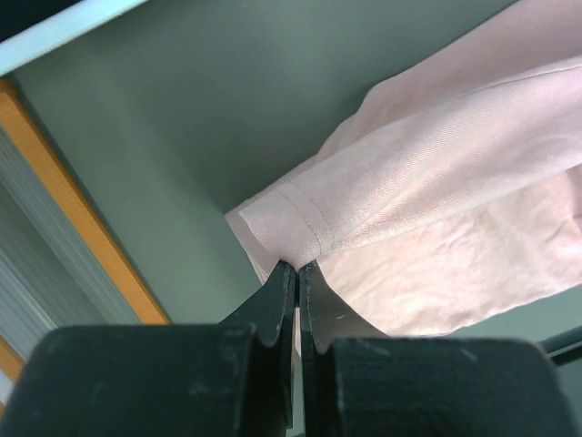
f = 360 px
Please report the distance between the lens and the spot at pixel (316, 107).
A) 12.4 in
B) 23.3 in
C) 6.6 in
A
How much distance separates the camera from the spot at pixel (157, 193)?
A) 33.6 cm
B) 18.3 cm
A
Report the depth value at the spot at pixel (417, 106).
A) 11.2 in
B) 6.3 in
A
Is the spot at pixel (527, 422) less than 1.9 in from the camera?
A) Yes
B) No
A
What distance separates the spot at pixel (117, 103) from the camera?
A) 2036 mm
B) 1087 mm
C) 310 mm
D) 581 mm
C
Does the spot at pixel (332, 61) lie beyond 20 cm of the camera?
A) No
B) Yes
B
